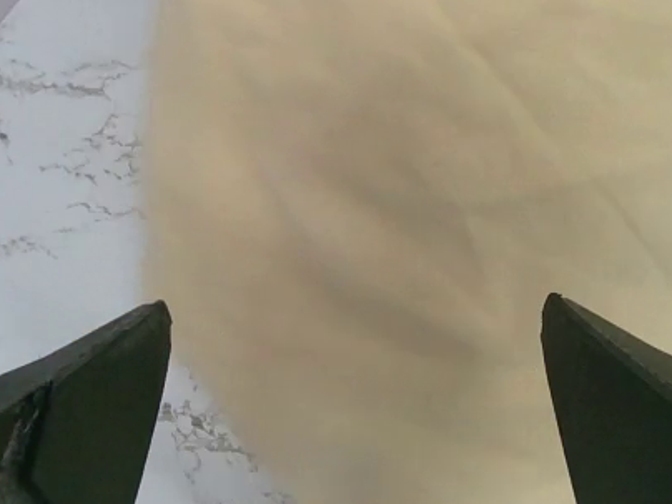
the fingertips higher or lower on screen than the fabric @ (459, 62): lower
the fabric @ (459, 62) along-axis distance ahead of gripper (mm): 181
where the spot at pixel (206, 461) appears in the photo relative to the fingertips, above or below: below
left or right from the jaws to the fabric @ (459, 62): right
